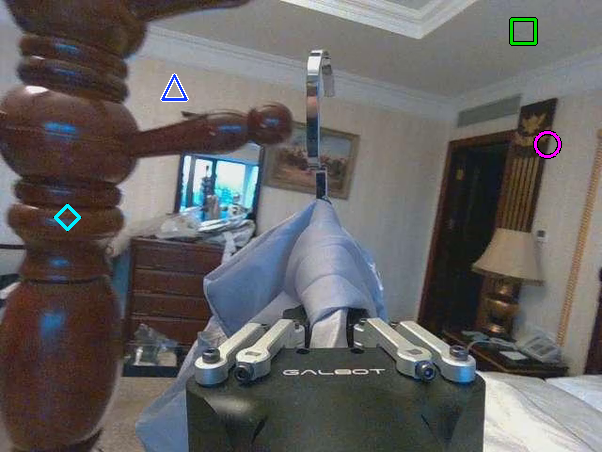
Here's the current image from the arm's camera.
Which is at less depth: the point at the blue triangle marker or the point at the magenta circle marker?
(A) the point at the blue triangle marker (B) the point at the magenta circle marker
(B)
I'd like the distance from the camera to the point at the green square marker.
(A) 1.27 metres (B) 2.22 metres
(B)
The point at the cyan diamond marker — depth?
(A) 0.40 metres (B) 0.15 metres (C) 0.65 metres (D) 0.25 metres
(D)
